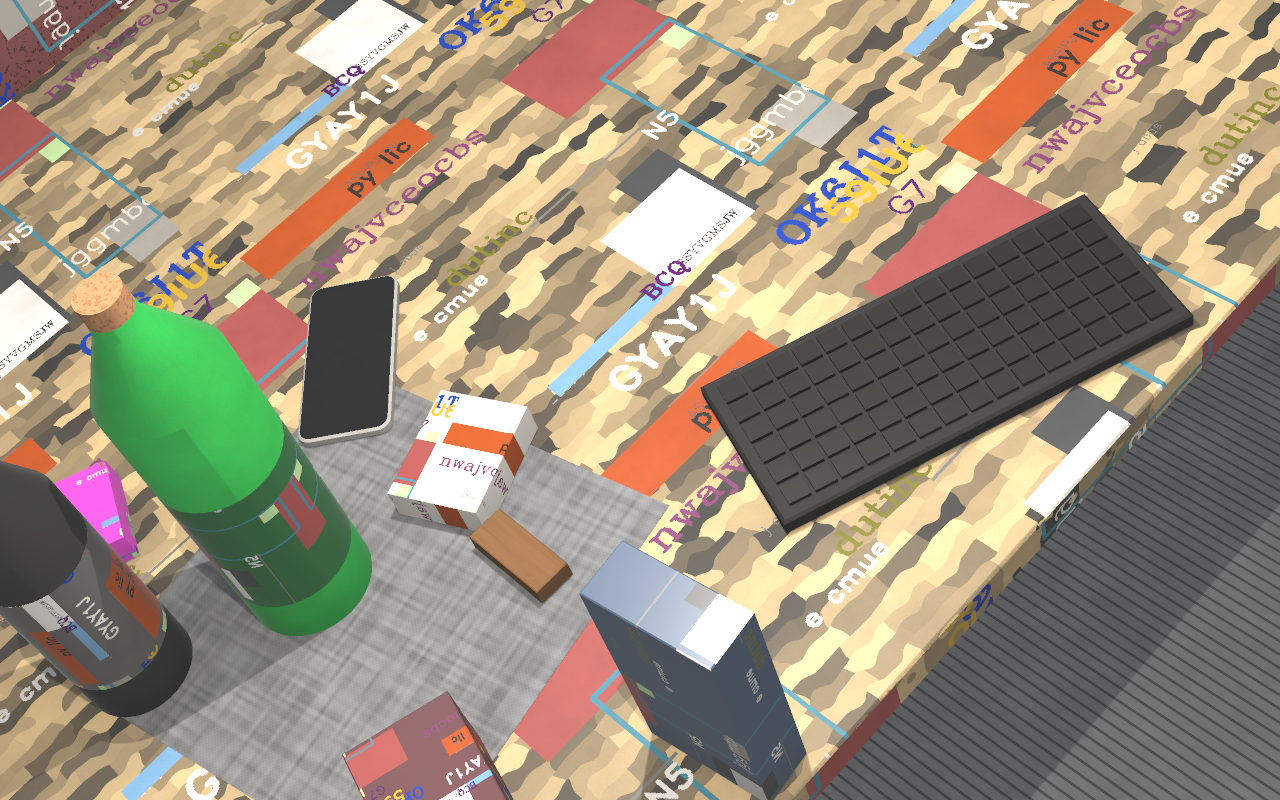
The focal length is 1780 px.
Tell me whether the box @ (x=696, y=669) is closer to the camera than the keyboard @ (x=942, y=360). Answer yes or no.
yes

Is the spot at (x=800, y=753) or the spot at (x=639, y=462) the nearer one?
spot at (x=800, y=753)

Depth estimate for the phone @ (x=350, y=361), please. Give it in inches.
51.6

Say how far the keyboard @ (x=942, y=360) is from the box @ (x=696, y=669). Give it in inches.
13.8

